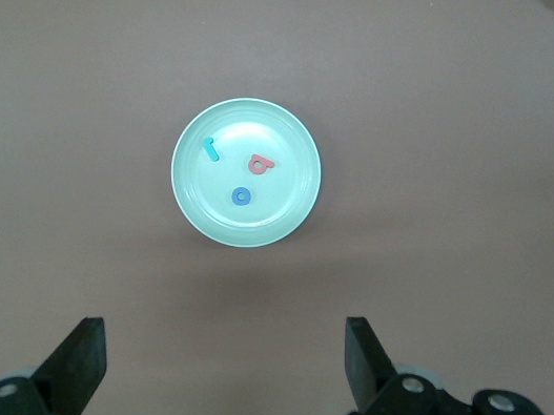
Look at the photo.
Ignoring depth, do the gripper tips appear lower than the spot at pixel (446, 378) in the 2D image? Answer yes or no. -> No.
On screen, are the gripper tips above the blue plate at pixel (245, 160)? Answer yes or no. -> No.
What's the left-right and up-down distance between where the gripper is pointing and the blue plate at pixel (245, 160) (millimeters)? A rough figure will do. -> Aligning the claw with the blue plate at pixel (245, 160) in the gripper frame takes 0mm to the right and 45mm up.
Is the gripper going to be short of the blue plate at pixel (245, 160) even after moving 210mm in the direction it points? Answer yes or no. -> yes
